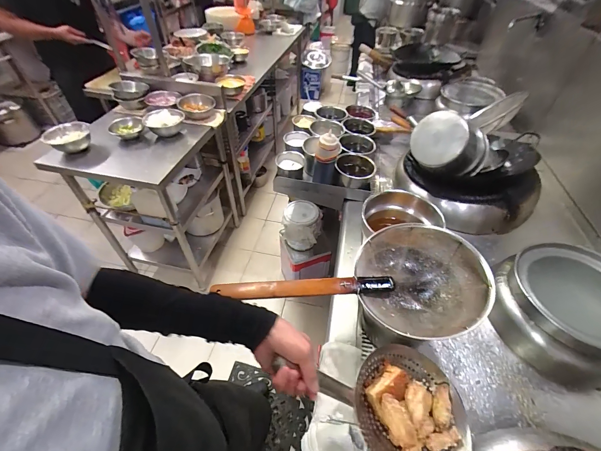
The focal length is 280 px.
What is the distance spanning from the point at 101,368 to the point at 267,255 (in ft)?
5.510

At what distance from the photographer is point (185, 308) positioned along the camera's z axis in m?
0.424

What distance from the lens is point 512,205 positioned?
3.183 ft

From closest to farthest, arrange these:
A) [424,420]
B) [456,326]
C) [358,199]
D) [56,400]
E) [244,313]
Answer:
[56,400] < [244,313] < [424,420] < [456,326] < [358,199]

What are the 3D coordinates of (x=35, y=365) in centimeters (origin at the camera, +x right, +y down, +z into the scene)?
(-17.1, 9.0, 18.0)

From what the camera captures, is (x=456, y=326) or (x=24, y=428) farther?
(x=456, y=326)

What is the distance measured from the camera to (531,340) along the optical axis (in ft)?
2.472

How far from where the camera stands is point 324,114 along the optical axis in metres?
1.364

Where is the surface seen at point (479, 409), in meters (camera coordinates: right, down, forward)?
(0.435, 0.446, 0.678)

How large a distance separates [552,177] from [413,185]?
83.4 centimetres

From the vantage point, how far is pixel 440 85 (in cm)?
168.3

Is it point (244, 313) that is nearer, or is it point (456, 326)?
point (244, 313)

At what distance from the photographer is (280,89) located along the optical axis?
8.592ft

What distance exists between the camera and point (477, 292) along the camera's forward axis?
2.043 ft

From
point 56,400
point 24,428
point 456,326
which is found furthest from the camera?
point 456,326

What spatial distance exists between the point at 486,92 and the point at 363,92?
70.4cm

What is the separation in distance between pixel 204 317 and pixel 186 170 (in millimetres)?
1328

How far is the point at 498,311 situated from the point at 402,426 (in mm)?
508

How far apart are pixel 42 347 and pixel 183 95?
1461mm

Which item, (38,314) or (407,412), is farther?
(407,412)

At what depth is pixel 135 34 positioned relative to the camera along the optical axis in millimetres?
1676

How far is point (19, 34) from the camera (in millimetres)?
1650

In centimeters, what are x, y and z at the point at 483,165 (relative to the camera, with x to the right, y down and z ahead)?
(66.0, -21.8, 100.8)
